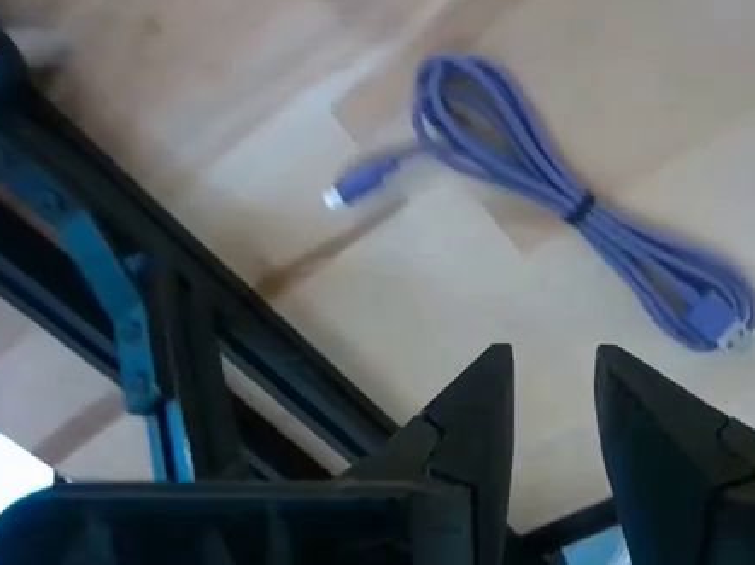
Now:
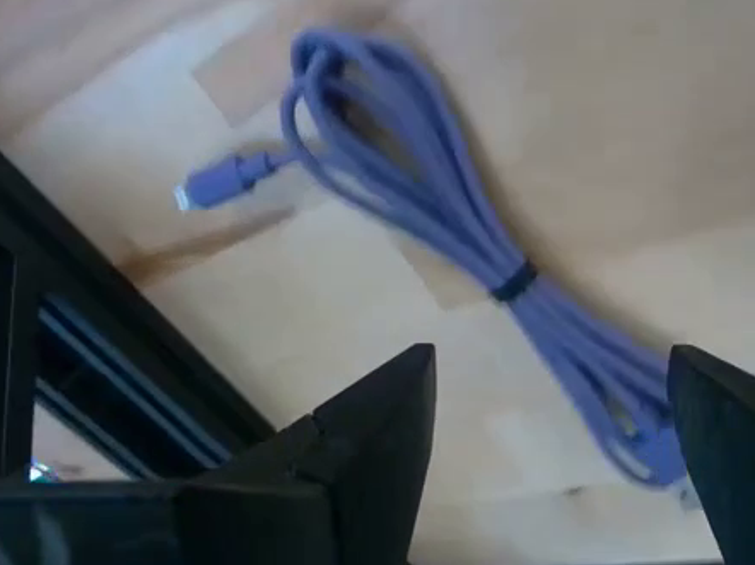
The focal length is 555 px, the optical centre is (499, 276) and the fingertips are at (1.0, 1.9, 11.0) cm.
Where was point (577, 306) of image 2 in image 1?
[626, 217]
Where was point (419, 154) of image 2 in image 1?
[507, 129]
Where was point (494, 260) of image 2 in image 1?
[566, 193]
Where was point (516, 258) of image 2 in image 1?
[580, 190]
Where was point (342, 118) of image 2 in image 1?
[452, 114]
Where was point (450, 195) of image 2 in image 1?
[531, 153]
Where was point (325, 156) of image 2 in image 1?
[443, 142]
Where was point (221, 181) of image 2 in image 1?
[362, 179]
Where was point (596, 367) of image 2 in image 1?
[650, 261]
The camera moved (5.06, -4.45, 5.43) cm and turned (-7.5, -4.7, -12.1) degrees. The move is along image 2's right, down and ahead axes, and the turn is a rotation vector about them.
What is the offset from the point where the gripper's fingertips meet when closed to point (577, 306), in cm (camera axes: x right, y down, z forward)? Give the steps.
In image 1: (626, 217)
Lens distortion: small
Corrected for the turn = (626, 217) rotated by (7.5, 4.7, 12.1) degrees = (696, 175)
Shift in y = 175 - 306 = -131 px
Pixels from centre = 175 - 276 = -101 px
Depth = (focal length × move down - pixels from centre × move ahead) / shift = (555 × (-4.45) - (-101) × 5.43) / (-131) = (-2469.75 - (-548.43)) / (-131) = -1921.32 / (-131) = 14.7 cm
Right of the camera = (x - centre x) × depth / focal length = (577 - 499) × 14.7 / 555 = 2.1 cm
Down from the camera = (y - centre y) × depth / focal length = (306 - 276) × 14.7 / 555 = 0.8 cm
Offset = (right, down, depth) - fingertips = (2.1, 0.8, 14.7) - (1.0, 1.9, 11.0) = (1.1, -1.1, 3.7) cm
Would the fingertips close on that exact spot? no
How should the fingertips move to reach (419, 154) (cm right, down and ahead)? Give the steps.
In image 1: (507, 129)
Lens distortion: small
Corrected for the turn = (507, 129) rotated by (7.5, 4.7, 12.1) degrees = (594, 57)
Shift in x = 594 - 419 = 175 px
Pixels from centre = 594 - 499 = 95 px
Depth = (focal length × move right - pixels from centre × move ahead) / shift = (555 × 5.06 - 95 × 5.43) / 175 = (2808.3 - 515.85) / 175 = 2292.45 / 175 = 13.1 cm
Right of the camera = (x - centre x) × depth / focal length = (419 - 499) × 13.1 / 555 = -1.9 cm
Down from the camera = (y - centre y) × depth / focal length = (154 - 276) × 13.1 / 555 = -2.9 cm
Offset = (right, down, depth) - fingertips = (-1.9, -2.9, 13.1) - (1.0, 1.9, 11.0) = (-2.9, -4.8, 2.1) cm
Would the fingertips close on that exact spot? no
